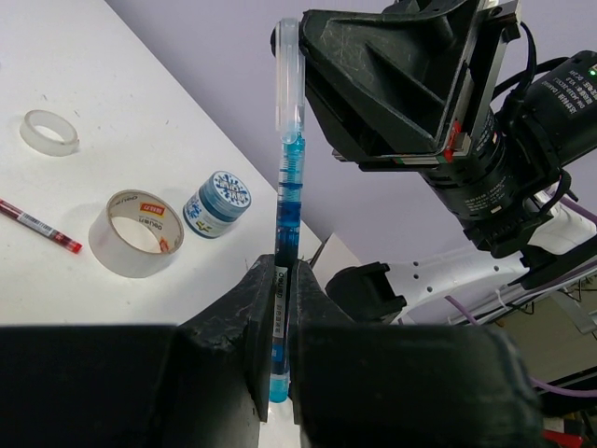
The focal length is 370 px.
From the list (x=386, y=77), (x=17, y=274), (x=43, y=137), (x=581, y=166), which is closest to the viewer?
(x=386, y=77)

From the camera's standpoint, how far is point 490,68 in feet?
0.60

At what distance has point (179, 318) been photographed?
39.4 centimetres

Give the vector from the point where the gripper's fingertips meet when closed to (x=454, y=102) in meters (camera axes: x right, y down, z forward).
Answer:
(0.079, -0.075, 0.020)

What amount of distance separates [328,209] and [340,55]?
599 mm

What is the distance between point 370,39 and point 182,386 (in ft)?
0.51

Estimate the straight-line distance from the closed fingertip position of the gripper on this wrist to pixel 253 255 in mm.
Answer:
405

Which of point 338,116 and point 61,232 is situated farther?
point 61,232

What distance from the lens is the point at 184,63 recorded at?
2.347ft

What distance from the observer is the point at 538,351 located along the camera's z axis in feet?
8.25

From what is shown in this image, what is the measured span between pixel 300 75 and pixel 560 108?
6.90 inches

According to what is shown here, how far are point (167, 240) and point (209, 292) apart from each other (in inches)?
3.18

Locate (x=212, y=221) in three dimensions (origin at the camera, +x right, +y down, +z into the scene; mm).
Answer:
(-112, -7, 476)

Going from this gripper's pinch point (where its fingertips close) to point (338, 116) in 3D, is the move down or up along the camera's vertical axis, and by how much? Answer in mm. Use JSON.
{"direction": "up", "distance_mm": 67}

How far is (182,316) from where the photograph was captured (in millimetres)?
397

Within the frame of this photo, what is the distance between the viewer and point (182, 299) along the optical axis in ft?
1.35

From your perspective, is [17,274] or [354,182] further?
[354,182]

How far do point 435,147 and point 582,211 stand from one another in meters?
0.35

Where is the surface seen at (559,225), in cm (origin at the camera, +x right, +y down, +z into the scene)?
(27.1, -0.2, 37.6)

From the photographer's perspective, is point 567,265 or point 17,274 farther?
point 567,265

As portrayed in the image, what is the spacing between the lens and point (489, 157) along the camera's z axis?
221 millimetres

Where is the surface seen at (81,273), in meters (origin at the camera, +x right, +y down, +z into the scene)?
(-0.207, 0.044, 0.347)

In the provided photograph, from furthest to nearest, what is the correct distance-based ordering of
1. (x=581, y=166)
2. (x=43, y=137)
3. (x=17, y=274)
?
(x=581, y=166) > (x=43, y=137) > (x=17, y=274)

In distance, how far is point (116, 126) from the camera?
50.2 cm

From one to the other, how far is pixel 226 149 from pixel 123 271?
1.169ft

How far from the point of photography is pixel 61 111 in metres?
0.45

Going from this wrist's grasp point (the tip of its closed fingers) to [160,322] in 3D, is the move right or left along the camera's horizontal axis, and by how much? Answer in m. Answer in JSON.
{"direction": "left", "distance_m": 0.136}
